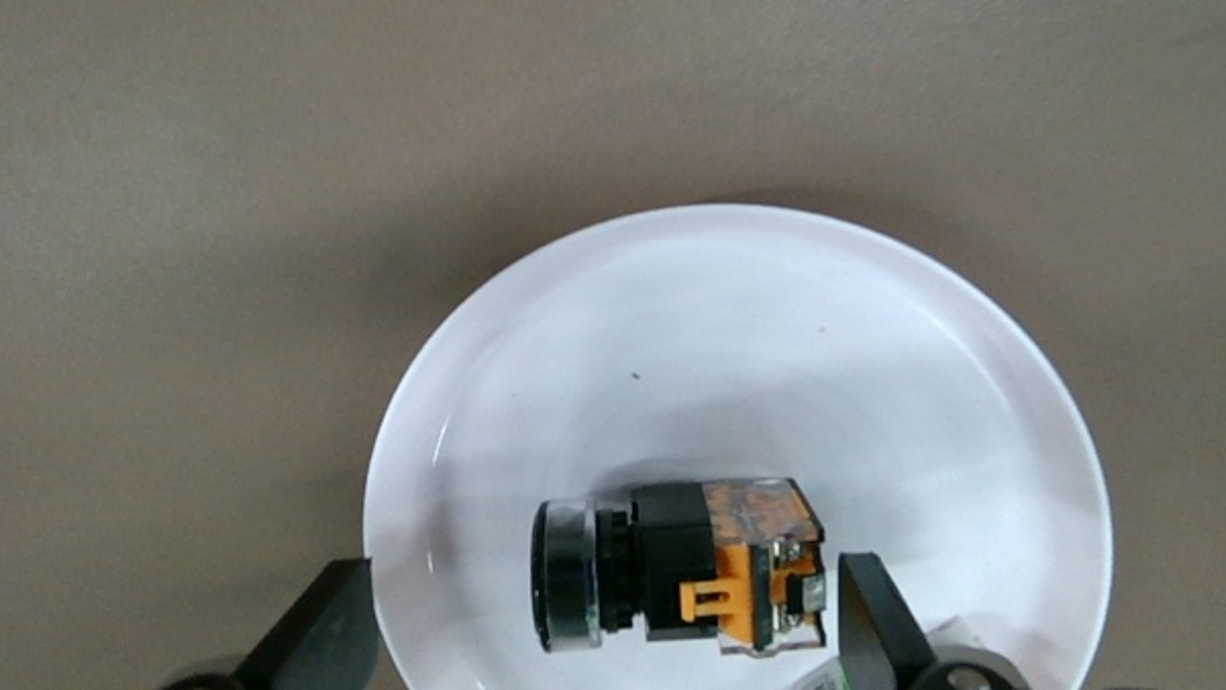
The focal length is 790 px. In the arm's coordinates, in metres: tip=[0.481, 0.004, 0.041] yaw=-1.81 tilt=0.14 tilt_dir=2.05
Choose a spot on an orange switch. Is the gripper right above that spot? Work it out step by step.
Orange switch: at (674, 570)
Going straight down, the gripper lands at: (624, 505)
Error right in the image ≈ 0.013 m
Error up in the image ≈ -0.008 m
Image right, in the arm's axes = (cos(yaw), sin(yaw)) = (cos(-1.81), sin(-1.81)) = (-0.237, -0.972)
Image up, in the arm's axes = (-sin(yaw), cos(yaw)) = (0.972, -0.237)
Move = error right * image right + error up * image up = 0.013 * (-0.237, -0.972) + (-0.008) * (0.972, -0.237) = (-0.011, -0.011) m
Target = tip + move = (0.481, 0.004) + (-0.011, -0.011) = (0.470, -0.007) m
Length of the move = sqrt((-0.011)^2 + (-0.011)^2) = 0.016 m
Lined up (within 0.02 m)? 0.016 < 0.02, so yes
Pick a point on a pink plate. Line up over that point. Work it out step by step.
Pink plate: at (735, 321)
Going straight down, the gripper lands at: (624, 505)
Error right in the image ≈ 0.026 m
Error up in the image ≈ 0.041 m
Image right, in the arm's axes = (cos(yaw), sin(yaw)) = (cos(-1.81), sin(-1.81)) = (-0.237, -0.972)
Image up, in the arm's axes = (-sin(yaw), cos(yaw)) = (0.972, -0.237)
Move = error right * image right + error up * image up = 0.026 * (-0.237, -0.972) + 0.041 * (0.972, -0.237) = (0.034, -0.035) m
Target = tip + move = (0.481, 0.004) + (0.034, -0.035) = (0.515, -0.031) m
Length of the move = sqrt(0.034^2 + (-0.035)^2) = 0.049 m
Already lined up (within 0.02 m)? 0.049 >= 0.02, so no
